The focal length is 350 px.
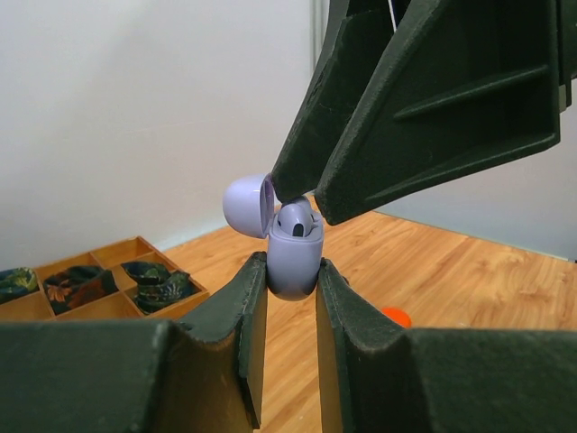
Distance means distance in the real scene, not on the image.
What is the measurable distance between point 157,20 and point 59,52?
180 millimetres

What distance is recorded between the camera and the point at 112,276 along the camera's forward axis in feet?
1.637

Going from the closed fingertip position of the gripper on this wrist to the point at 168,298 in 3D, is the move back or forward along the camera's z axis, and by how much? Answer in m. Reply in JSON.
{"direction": "forward", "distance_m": 0.321}

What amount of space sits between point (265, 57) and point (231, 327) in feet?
2.806

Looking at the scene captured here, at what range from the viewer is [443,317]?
49.6cm

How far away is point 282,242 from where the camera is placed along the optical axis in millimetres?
120

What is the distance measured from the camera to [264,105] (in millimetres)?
861

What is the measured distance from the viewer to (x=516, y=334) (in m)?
0.033

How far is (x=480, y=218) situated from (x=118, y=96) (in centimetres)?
78.5

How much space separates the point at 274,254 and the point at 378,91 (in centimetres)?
6.2

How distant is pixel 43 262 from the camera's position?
0.583m

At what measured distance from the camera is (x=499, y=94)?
116 mm

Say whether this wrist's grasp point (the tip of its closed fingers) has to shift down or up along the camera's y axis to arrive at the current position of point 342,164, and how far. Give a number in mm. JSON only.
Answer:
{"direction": "up", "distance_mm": 34}

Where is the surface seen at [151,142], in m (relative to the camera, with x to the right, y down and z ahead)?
(-0.273, -0.147, 0.673)

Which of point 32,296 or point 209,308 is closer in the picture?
point 209,308

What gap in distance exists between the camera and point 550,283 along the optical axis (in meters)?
0.564

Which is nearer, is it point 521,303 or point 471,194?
point 521,303

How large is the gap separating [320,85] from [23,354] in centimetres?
12.9

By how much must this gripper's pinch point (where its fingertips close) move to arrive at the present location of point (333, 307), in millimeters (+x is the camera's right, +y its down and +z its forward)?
(11, 4, -59)

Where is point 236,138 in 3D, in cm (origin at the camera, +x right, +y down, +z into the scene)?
(-13.4, -18.9, 82.0)

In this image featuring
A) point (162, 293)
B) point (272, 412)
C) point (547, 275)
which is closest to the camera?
point (272, 412)

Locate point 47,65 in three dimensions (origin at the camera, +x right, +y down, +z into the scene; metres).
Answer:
(-0.372, -0.232, 0.524)

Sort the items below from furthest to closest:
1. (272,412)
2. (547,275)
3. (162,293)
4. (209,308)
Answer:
(547,275), (162,293), (272,412), (209,308)

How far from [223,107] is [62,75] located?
0.310 metres

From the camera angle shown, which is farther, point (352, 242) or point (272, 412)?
point (352, 242)

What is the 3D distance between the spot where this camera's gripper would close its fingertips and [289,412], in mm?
281

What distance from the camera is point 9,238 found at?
21.29 inches
